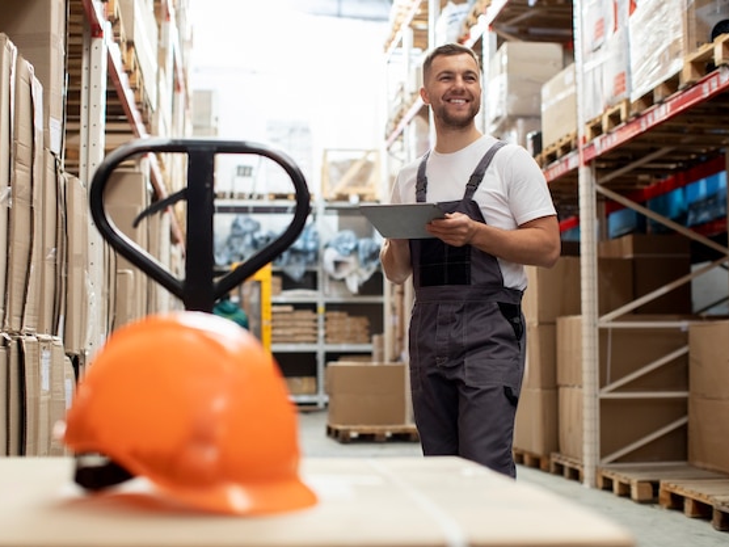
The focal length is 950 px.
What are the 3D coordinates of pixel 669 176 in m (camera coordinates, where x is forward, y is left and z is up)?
(8.77, -2.83, 0.90)

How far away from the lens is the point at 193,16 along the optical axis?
18631mm

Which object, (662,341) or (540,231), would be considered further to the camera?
(662,341)

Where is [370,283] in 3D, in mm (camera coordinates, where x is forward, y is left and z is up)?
(17110, -107, -190)

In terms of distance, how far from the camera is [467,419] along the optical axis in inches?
117

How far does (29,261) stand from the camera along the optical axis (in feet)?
10.7

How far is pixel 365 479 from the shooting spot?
1.38 metres

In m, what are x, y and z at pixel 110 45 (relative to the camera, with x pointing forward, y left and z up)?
(5.39, 1.45, 1.30)

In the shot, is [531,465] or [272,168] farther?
[272,168]

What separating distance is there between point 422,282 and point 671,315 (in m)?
4.31

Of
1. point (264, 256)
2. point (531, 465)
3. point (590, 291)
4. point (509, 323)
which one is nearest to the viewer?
point (264, 256)

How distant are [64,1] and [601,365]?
4.53 metres

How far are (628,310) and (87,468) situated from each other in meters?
6.12

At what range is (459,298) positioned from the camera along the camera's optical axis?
3056 millimetres

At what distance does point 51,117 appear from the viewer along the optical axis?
3717 mm

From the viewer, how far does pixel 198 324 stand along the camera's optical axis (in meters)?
1.22

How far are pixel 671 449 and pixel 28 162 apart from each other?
529 cm

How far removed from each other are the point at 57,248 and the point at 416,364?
1642mm

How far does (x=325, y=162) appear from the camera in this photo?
16.2 m

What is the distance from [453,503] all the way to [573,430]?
632 cm

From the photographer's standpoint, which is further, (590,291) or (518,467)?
(518,467)

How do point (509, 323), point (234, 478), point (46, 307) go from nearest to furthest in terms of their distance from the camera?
point (234, 478) → point (509, 323) → point (46, 307)

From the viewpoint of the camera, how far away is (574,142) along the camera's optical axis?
23.1 ft
